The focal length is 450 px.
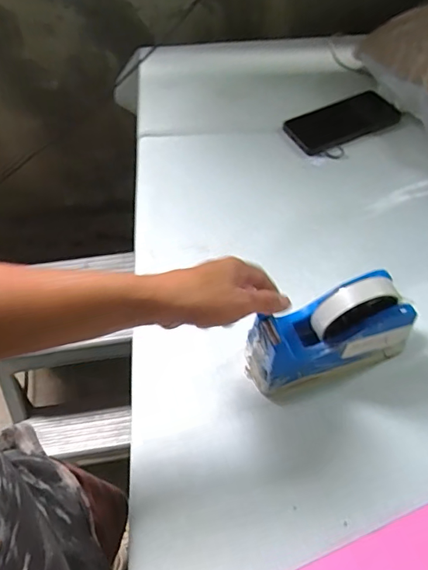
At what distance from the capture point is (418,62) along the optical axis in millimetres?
664

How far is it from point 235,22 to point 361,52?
0.29 m

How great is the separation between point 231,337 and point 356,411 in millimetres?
148

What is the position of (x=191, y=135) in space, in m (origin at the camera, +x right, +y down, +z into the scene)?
(-0.035, -0.229, 0.691)

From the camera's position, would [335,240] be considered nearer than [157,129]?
Yes

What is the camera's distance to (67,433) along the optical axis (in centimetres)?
105.2

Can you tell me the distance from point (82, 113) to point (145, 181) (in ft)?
1.91

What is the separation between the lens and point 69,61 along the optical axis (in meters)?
0.97

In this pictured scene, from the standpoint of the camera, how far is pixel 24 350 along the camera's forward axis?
335mm

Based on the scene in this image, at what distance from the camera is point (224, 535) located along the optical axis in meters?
0.39

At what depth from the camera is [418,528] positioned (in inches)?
15.28

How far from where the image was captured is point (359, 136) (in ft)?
2.21

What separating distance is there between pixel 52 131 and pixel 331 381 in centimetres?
97.1

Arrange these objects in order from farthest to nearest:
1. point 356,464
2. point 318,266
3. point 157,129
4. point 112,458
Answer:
point 112,458 > point 157,129 > point 318,266 > point 356,464

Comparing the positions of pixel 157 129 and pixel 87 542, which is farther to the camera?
pixel 157 129

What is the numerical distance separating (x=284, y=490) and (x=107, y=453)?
716mm

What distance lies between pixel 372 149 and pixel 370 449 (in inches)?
17.11

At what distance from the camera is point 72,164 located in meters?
1.21

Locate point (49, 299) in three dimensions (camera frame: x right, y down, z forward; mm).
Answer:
(-116, 11, 320)

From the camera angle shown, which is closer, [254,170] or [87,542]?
[87,542]

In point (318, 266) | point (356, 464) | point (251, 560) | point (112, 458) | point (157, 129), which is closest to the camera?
point (251, 560)

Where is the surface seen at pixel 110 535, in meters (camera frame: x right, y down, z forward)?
(-0.129, 0.311, 0.559)

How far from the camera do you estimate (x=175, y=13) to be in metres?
0.89
